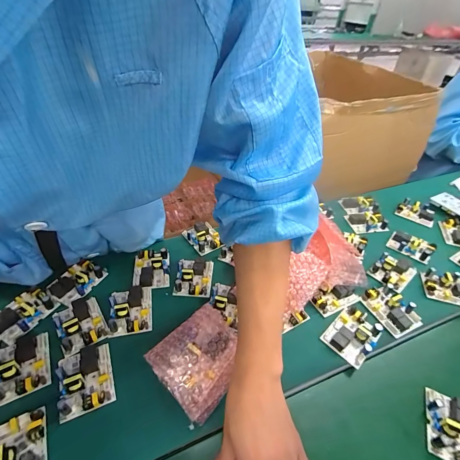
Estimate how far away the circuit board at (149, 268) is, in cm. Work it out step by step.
Edge pixels: (151, 249), (151, 288)
True size ≈ 7.0 cm
Size in the image = 288 - 249 = 39 px
Focal length ≈ 280 px
Depth = focal length × true size / size in the image = 280 × 7.0 / 39 = 50.3 cm
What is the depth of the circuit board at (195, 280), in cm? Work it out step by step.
Edge pixels: (175, 279), (212, 279)
True size ≈ 6.5 cm
Size in the image = 212 - 175 = 37 px
Depth = focal length × true size / size in the image = 280 × 6.5 / 37 = 49.2 cm
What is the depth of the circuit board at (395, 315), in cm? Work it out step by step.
Edge pixels: (373, 287), (413, 330)
True size ≈ 9.8 cm
Size in the image = √((413 - 373)² + (330 - 287)²) = 59 px
Depth = focal length × true size / size in the image = 280 × 9.8 / 59 = 46.5 cm
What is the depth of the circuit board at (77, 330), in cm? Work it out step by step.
Edge pixels: (57, 335), (103, 315)
True size ≈ 7.4 cm
Size in the image = √((103 - 57)² + (335 - 315)²) = 50 px
Depth = focal length × true size / size in the image = 280 × 7.4 / 50 = 41.4 cm
